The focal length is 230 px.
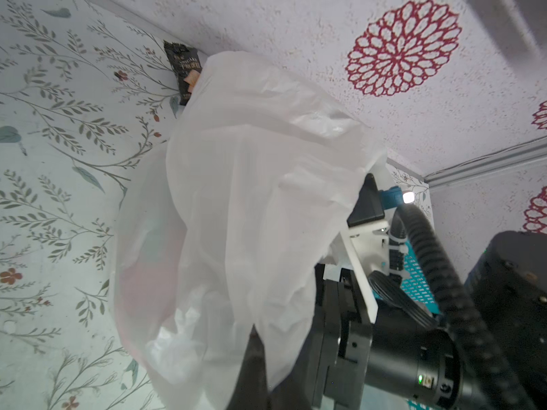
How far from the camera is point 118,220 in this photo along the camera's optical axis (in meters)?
0.274

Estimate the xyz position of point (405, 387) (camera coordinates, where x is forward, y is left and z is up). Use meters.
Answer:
(0.137, -0.080, -0.103)

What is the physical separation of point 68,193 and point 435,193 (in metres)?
0.907

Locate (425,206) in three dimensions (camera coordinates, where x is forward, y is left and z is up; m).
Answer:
(0.677, -0.454, -0.003)

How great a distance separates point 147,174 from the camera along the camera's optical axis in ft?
0.953

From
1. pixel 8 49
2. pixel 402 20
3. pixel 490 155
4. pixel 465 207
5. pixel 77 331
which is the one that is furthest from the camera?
pixel 465 207

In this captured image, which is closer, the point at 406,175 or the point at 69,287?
the point at 69,287

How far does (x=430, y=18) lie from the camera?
13.16 inches

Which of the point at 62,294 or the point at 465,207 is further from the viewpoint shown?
the point at 465,207

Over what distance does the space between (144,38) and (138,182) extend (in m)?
0.226

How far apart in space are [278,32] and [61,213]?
38.3 centimetres

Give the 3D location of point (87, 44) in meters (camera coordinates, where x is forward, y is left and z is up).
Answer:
(0.309, 0.250, 0.203)

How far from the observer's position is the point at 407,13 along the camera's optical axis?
1.086 ft

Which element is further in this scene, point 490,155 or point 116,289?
point 490,155

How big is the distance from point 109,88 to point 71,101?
48 mm

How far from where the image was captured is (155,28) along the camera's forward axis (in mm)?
369

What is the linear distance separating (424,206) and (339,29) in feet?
1.760

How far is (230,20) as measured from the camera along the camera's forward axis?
362 mm

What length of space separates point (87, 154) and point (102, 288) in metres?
0.150

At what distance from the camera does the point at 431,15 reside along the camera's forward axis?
331 millimetres

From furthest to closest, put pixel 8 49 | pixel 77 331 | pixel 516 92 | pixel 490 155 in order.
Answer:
pixel 490 155 > pixel 516 92 > pixel 8 49 > pixel 77 331

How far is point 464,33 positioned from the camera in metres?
0.348

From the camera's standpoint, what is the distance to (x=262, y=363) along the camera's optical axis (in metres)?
0.068
